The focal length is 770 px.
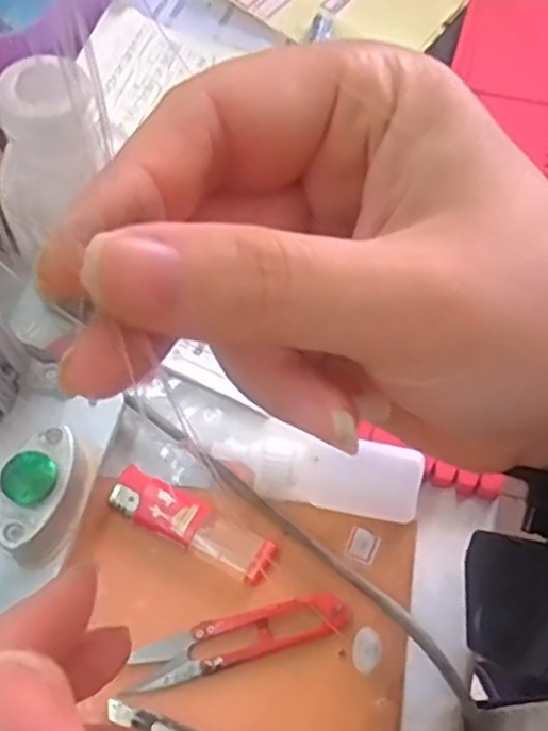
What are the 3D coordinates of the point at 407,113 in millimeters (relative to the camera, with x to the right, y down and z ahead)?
(25, -47, 151)

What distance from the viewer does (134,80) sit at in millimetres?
479

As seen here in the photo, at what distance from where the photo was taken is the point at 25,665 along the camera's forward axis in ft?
0.35

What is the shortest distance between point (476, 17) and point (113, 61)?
22.7 centimetres

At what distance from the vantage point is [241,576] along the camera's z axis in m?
0.35

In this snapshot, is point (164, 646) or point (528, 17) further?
point (528, 17)

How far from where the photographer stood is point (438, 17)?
0.53 m

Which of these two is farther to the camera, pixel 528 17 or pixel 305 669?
pixel 528 17

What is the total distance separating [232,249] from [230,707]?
254 millimetres

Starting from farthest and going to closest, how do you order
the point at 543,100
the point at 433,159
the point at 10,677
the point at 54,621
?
the point at 543,100, the point at 433,159, the point at 54,621, the point at 10,677

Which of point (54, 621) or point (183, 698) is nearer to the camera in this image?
point (54, 621)

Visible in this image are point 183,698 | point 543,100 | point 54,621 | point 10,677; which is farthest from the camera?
point 543,100

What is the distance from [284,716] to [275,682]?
0.01 m

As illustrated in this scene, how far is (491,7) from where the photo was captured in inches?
20.33

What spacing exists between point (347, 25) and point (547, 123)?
148 mm

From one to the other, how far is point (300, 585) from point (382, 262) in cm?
24.5

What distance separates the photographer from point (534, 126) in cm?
46.9

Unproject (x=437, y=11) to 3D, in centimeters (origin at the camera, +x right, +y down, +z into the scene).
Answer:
(10.8, -22.9, 53.2)

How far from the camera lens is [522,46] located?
0.50 metres

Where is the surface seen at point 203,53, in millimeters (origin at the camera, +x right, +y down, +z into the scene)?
(-42, -190, 506)

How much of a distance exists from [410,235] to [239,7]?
1.431 feet

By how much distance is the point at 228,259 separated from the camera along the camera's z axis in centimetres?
12.8

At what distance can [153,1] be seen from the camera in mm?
553
